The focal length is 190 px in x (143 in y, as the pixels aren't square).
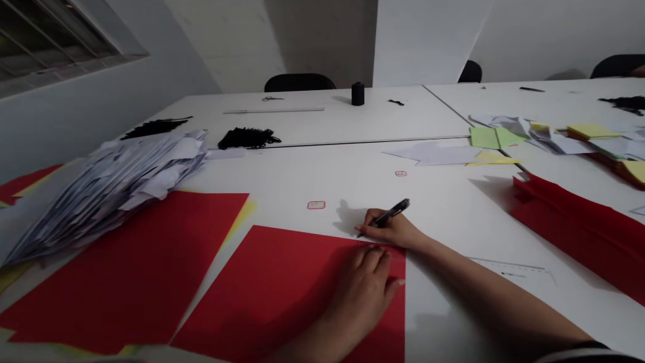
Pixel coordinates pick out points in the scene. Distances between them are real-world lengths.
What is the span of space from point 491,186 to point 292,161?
20.23 inches

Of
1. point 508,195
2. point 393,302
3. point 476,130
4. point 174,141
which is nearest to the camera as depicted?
point 393,302

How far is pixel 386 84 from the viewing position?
903 millimetres

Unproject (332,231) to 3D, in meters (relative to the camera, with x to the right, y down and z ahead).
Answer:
(0.023, 0.126, 0.393)

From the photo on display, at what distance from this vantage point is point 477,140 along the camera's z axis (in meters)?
0.528

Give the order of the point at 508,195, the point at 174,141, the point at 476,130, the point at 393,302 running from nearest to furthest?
the point at 393,302 → the point at 508,195 → the point at 174,141 → the point at 476,130

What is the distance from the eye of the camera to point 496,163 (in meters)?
0.462

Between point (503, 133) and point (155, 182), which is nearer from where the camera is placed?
point (155, 182)

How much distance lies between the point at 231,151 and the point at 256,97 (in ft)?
1.783

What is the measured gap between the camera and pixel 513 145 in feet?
1.633

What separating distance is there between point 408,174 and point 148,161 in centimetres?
56.7

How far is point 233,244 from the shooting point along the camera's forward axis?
40.8 centimetres

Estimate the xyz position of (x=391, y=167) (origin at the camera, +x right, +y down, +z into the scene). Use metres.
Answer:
(0.186, -0.048, 0.496)

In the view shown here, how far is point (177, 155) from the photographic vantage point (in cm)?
46.7

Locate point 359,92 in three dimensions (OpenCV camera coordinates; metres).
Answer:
(0.147, -0.470, 0.726)

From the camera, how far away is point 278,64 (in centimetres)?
147.4

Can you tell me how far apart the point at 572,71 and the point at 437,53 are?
2.180 meters

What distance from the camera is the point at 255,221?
0.435m

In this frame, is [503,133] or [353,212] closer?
[353,212]

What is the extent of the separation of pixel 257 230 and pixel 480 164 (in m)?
0.584

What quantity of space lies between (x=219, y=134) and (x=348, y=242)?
0.611m

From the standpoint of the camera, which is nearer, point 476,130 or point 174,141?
point 174,141

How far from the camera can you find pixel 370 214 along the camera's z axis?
0.335 metres
